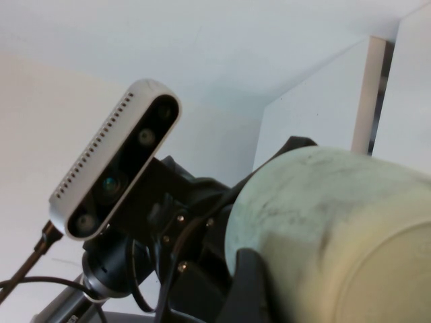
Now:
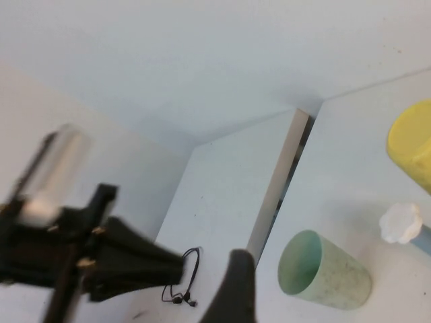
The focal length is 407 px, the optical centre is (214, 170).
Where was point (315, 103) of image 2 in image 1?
[391, 26]
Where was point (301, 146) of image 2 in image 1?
[384, 77]
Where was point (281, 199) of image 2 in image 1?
[372, 140]
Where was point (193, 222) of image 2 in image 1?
hidden
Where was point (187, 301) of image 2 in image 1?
hidden
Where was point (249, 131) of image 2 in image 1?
[320, 75]
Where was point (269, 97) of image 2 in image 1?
[336, 31]
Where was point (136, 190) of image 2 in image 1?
[216, 162]
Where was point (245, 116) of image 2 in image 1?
[313, 60]
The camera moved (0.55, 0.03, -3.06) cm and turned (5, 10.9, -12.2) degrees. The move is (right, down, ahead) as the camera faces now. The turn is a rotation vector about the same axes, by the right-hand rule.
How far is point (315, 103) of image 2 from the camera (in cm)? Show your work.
Match in image 1: (391, 26)
Lens distortion: small
Corrected for the turn = (391, 26) rotated by (-5, -10.9, 12.2) degrees = (323, 102)
Disparity in x = 323 - 315 = 8 px, too small to triangulate
Depth ≈ 82.3 cm
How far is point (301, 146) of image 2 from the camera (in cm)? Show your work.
Match in image 1: (384, 77)
Lens distortion: small
Corrected for the turn = (384, 77) rotated by (-5, -10.9, 12.2) degrees = (309, 145)
Disparity in x = 309 - 301 = 8 px, too small to triangulate
Depth ≈ 89.3 cm
